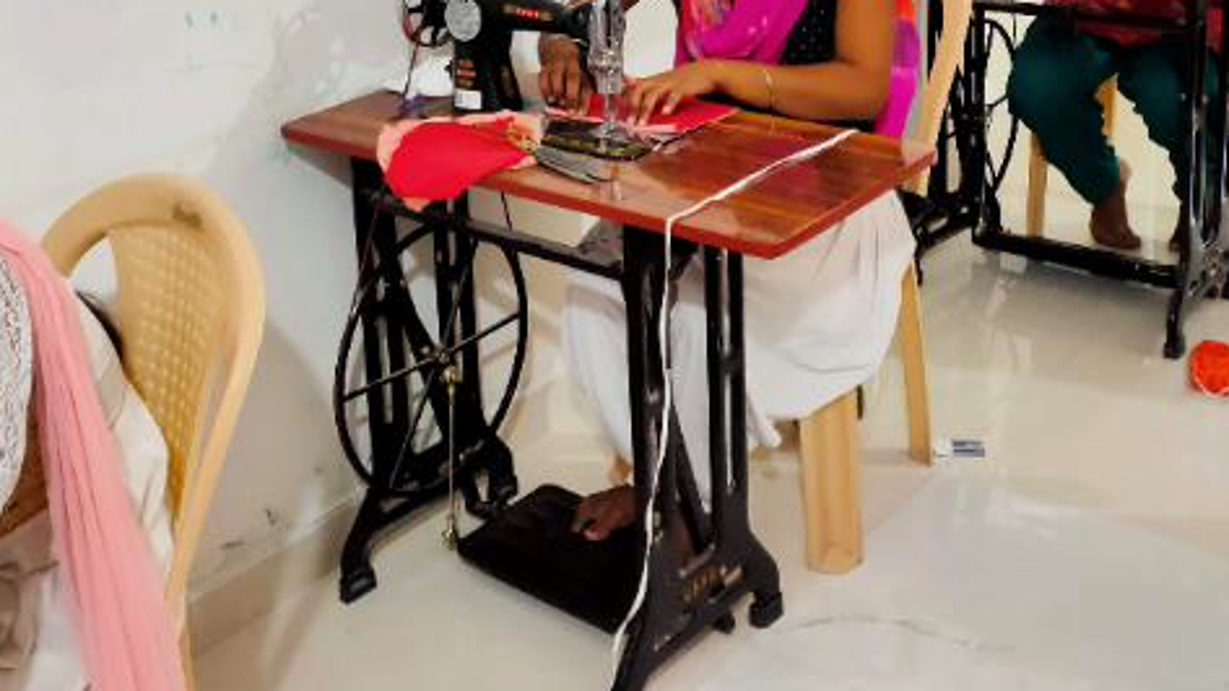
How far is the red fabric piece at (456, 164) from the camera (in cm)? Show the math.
Opposite edges: (377, 159), (539, 146)
Physical span: about 21.9 cm
Span in pixels = sqrt((539 - 377)^2 + (159 - 146)^2) = 163 px
Focal length: about 1650 px
Depth = focal length * physical span / span in pixels = 1650 * 21.9 / 163 = 221.7 cm
